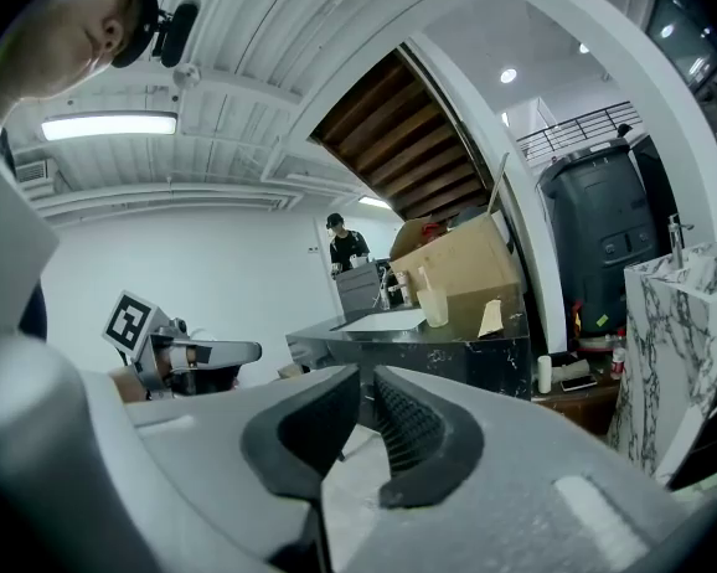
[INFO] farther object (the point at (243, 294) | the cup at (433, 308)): The point at (243, 294).
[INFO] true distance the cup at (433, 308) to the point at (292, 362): 2.47 metres.
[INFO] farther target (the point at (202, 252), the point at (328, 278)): The point at (328, 278).
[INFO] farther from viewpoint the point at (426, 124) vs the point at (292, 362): The point at (292, 362).
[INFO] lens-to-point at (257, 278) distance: 2.35 metres.
